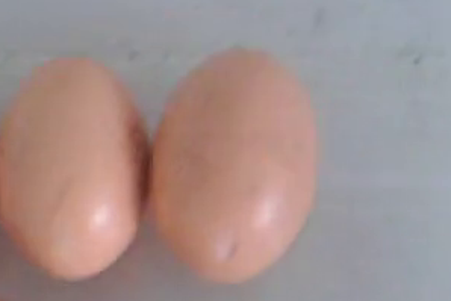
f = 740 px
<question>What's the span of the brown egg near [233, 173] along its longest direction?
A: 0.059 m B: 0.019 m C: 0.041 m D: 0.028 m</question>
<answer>A</answer>
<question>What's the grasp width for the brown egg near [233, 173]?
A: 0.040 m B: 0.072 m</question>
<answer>A</answer>
